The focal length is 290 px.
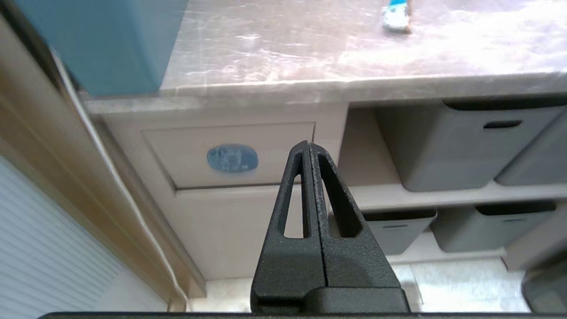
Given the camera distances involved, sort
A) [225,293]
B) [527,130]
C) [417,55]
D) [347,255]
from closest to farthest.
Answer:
1. [347,255]
2. [417,55]
3. [527,130]
4. [225,293]

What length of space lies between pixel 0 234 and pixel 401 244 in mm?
1022

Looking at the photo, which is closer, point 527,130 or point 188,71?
point 188,71

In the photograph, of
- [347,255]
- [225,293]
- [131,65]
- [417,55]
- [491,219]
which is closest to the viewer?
[347,255]

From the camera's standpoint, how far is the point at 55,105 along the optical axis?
1.252ft

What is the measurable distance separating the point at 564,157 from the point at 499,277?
59.9cm

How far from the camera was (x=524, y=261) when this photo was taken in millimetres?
1001

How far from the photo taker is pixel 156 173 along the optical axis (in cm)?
57.4

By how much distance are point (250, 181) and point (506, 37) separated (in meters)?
0.542

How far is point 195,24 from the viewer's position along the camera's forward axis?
1.656 feet

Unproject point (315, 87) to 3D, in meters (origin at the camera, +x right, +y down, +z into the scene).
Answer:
(0.043, -0.105, 0.399)

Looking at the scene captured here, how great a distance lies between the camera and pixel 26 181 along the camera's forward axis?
41.3 centimetres

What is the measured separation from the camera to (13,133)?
14.64 inches

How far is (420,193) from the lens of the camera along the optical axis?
782 mm

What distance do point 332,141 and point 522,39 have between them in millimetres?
351

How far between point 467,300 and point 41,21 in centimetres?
131.7

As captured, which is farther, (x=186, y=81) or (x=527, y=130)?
(x=527, y=130)

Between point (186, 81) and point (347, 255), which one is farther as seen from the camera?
point (186, 81)

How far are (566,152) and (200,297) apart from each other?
3.836 ft

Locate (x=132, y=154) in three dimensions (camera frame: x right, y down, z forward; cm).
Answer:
(-27.9, -1.4, 52.7)

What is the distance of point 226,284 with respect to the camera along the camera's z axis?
1090 millimetres

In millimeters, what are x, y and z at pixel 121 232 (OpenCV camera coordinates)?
(-354, 152, 623)

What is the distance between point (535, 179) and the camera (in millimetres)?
752
